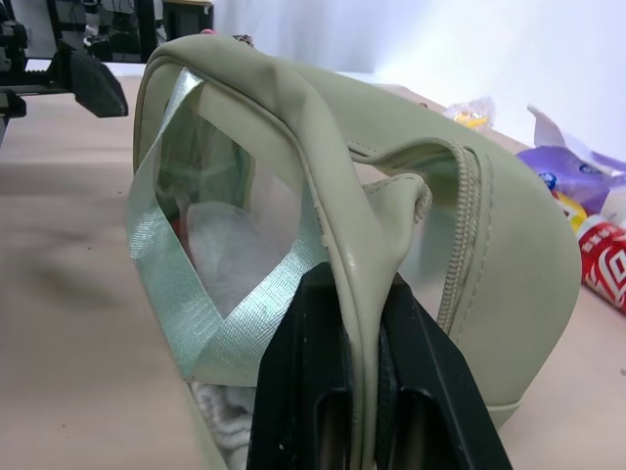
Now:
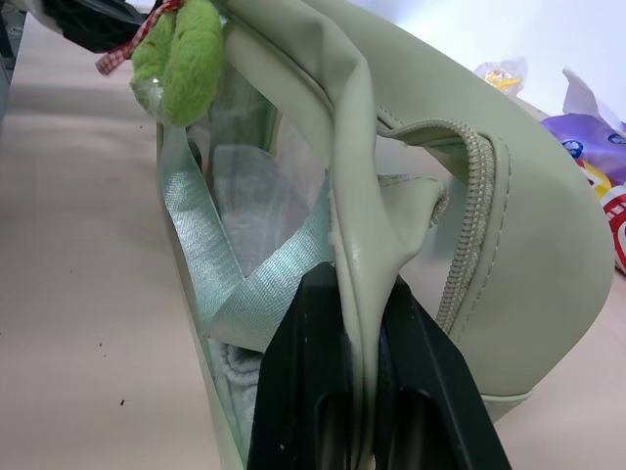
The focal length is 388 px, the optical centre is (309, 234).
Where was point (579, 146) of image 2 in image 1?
[553, 178]
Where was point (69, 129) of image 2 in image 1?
[49, 201]
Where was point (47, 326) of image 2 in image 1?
[10, 410]
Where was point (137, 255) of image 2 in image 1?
[110, 324]
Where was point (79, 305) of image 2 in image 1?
[47, 383]
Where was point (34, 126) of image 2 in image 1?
[14, 201]
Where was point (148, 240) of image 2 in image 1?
[122, 308]
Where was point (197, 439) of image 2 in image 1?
out of view
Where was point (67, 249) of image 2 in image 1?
[39, 324]
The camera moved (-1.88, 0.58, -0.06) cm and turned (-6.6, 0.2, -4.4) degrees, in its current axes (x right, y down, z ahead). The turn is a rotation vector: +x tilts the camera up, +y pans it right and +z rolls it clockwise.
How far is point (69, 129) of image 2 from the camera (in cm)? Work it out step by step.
Match in image 1: (49, 201)
Lens distortion: small
Corrected for the turn = (49, 201) rotated by (6.6, -0.2, 4.4) degrees = (47, 135)
Disparity in x = 47 - 69 = -22 px
Pixels from centre = 47 - 309 = -262 px
Depth = (focal length * move right - pixels from centre * move ahead) / disparity = (388 * (-1.88) - (-262) * (-0.06)) / (-22) = (-729.44 - 15.72) / (-22) = -745.16 / (-22) = 33.9 cm
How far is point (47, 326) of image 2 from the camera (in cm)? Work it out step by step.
Match in image 1: (10, 410)
Lens distortion: small
Corrected for the turn = (10, 410) rotated by (6.6, -0.2, 4.4) degrees = (10, 337)
Disparity in x = 10 - 47 = -37 px
Pixels from centre = 10 - 309 = -299 px
Depth = (focal length * move right - pixels from centre * move ahead) / disparity = (388 * (-1.88) - (-299) * (-0.06)) / (-37) = (-729.44 - 17.94) / (-37) = -747.38 / (-37) = 20.2 cm
